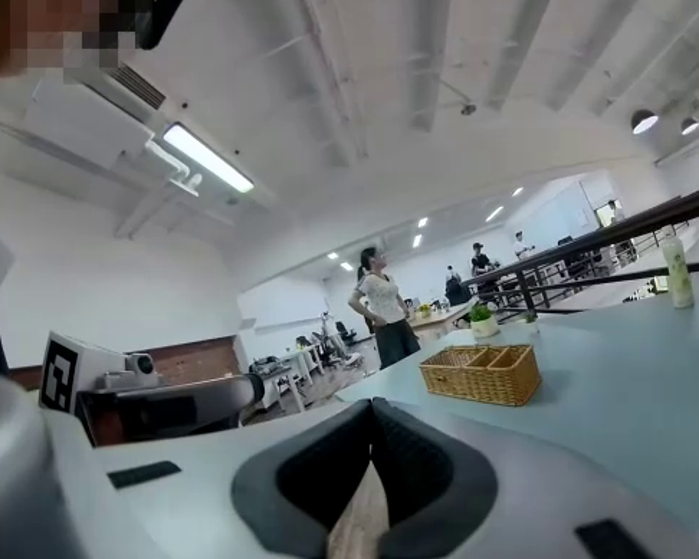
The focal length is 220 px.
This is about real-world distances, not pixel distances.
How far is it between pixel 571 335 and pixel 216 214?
409.2 centimetres

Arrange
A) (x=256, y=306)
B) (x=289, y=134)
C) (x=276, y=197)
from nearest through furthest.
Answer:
(x=289, y=134)
(x=276, y=197)
(x=256, y=306)

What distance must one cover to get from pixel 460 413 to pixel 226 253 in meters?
4.168

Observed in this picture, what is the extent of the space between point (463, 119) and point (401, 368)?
412.0 centimetres

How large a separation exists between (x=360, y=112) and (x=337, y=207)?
1384 mm

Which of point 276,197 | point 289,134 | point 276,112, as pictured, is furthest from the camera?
point 276,197

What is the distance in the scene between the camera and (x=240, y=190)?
7.683 feet

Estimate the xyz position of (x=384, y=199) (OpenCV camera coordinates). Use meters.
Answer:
(0.516, -1.228, 3.177)

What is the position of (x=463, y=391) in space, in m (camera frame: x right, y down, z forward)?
(0.270, 0.269, 0.437)

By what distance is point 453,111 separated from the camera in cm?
278.7

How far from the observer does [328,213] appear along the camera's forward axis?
3334mm

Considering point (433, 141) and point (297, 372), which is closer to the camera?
point (433, 141)

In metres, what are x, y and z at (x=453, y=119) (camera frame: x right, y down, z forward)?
(1.654, -2.704, 2.949)

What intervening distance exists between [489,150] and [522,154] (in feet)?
2.077

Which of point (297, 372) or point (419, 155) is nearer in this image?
point (419, 155)

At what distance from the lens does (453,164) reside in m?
3.010

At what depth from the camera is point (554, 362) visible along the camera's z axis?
0.381 metres

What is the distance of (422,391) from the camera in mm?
590

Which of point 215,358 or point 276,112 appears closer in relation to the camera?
point 276,112

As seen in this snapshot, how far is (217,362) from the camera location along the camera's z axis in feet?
9.567

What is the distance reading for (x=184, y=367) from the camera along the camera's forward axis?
2.366 meters

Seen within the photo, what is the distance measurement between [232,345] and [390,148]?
13.549 feet

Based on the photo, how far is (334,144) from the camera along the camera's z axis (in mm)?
2916
